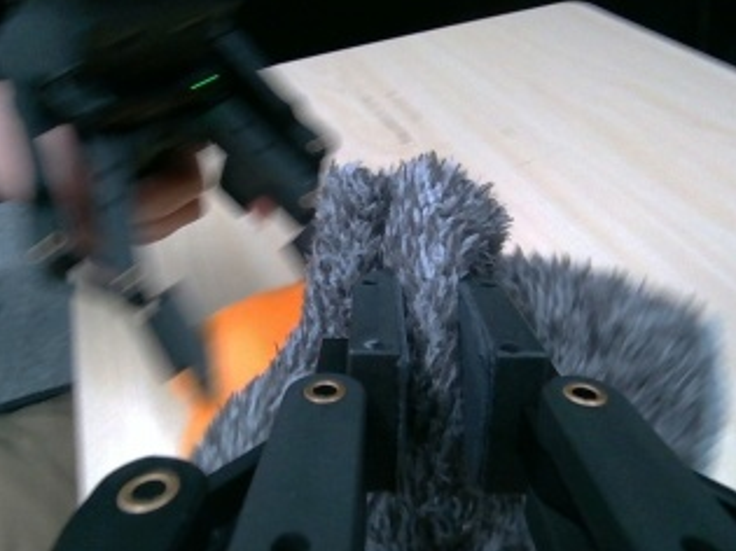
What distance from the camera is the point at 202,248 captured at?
0.340 m

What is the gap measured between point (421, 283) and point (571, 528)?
46 millimetres

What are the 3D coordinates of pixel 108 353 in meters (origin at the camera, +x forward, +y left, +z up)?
(0.284, 0.144, -0.044)

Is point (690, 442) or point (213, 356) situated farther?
point (213, 356)

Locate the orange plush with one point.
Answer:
[239,332]

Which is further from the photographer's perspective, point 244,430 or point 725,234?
point 725,234

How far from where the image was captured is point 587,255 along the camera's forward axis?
12.51 inches

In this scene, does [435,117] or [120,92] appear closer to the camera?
[120,92]

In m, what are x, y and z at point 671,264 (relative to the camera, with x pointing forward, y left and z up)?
(0.309, -0.187, 0.007)

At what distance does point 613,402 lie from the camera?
0.066 metres

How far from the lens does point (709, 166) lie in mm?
378

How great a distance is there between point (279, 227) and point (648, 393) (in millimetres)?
287

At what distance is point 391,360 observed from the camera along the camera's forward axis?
0.234 feet

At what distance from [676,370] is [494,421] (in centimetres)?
4.5

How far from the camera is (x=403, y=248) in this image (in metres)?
0.097

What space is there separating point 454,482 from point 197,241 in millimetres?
297

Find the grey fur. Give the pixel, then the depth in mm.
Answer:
(428,227), 96 mm

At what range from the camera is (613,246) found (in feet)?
1.060

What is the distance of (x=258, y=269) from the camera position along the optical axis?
323 millimetres
